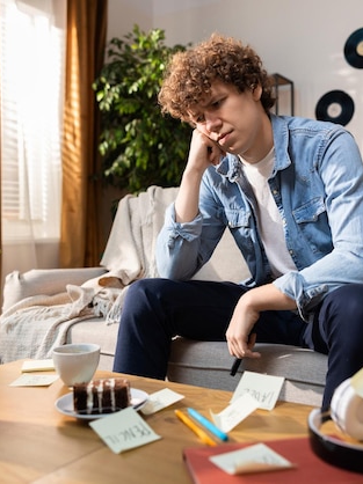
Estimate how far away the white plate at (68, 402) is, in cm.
86.8
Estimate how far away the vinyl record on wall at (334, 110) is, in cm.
384.8
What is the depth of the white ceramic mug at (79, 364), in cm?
95.6
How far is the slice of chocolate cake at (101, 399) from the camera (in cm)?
83.2
